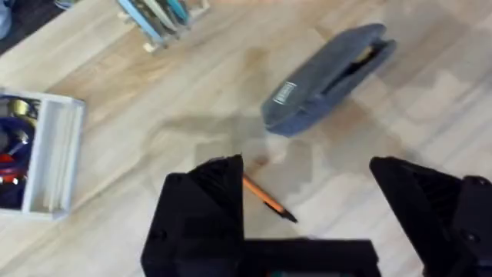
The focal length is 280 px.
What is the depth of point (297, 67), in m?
0.48
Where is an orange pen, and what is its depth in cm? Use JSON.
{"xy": [268, 201], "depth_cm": 46.4}
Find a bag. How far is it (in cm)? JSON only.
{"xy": [330, 77], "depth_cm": 39.2}
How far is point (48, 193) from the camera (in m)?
0.43
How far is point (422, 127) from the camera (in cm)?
49.7
